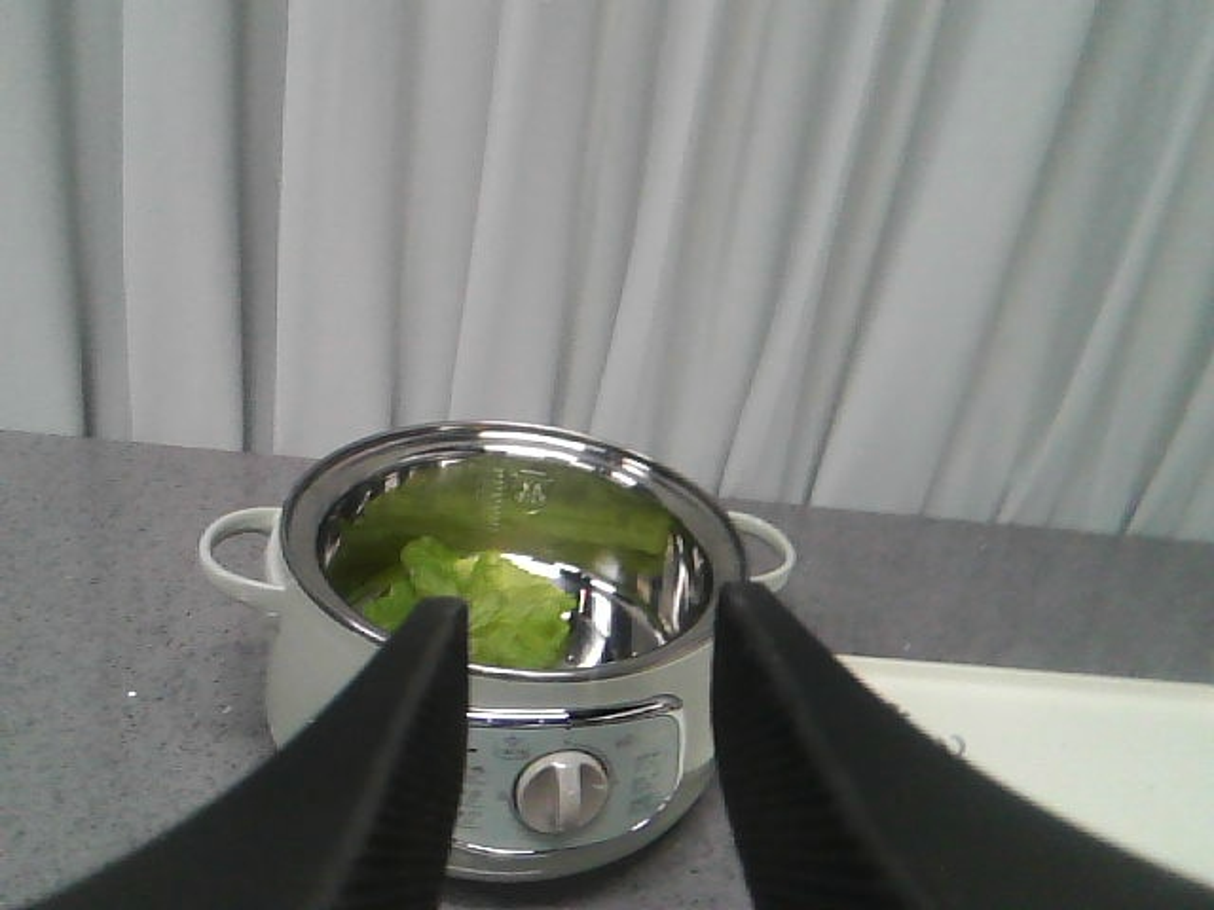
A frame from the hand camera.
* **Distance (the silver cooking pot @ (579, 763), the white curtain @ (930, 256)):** 54.3 cm.
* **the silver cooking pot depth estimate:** 38.5 cm.
